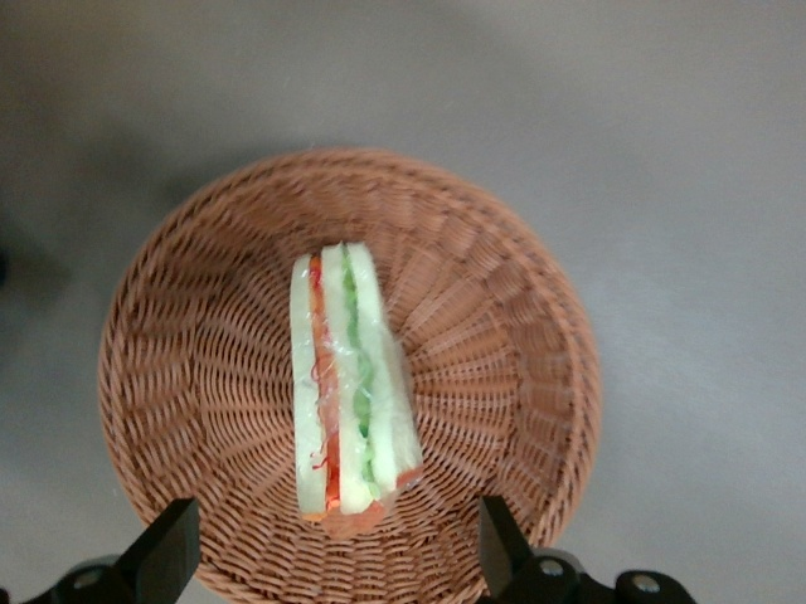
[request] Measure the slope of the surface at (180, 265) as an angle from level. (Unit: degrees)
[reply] ~56 deg
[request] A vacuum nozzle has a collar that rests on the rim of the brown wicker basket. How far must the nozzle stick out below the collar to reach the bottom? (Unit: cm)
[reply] ~4.5 centimeters
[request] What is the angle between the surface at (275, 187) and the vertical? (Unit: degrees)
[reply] ~27 deg
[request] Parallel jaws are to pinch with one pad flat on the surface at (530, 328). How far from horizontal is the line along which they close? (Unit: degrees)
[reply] ~31 deg
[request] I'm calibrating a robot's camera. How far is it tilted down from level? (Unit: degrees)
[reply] ~83 deg
